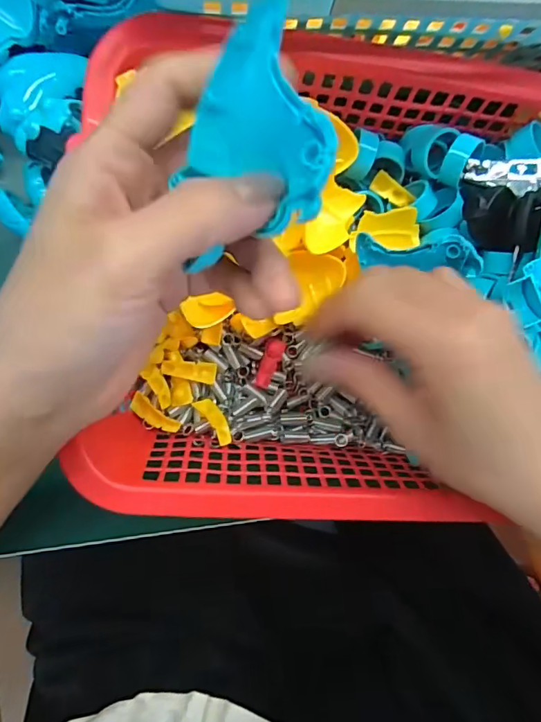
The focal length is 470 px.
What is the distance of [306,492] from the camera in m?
0.223

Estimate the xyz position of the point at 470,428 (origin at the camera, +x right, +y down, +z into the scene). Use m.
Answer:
(0.073, 0.025, 0.172)

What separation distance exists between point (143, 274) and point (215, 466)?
129 mm

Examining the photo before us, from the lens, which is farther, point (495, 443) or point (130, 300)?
point (495, 443)

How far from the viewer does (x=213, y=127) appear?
150 mm

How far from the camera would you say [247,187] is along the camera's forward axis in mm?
146

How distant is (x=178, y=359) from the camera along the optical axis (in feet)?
0.847

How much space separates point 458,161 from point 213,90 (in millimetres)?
148

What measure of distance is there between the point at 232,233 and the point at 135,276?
3.4 cm

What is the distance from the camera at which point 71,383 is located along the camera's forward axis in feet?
0.479

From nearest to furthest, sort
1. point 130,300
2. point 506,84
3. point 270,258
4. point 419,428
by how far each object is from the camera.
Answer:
point 130,300 < point 270,258 < point 419,428 < point 506,84

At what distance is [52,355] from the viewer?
0.135 meters

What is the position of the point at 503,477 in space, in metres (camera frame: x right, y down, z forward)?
(0.088, 0.044, 0.178)

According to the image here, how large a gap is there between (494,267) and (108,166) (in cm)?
20.1

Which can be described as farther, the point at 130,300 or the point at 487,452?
the point at 487,452

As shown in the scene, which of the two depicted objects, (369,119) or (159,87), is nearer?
(159,87)

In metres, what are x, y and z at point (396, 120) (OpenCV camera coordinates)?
(0.067, -0.127, 0.250)

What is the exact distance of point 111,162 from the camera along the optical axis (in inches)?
5.67

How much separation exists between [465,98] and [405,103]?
3.0cm

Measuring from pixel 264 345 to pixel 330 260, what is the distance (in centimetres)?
6.3

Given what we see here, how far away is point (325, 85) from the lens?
23.3 cm

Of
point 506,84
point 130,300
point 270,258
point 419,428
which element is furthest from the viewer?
point 506,84

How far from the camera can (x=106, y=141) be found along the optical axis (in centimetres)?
14.3
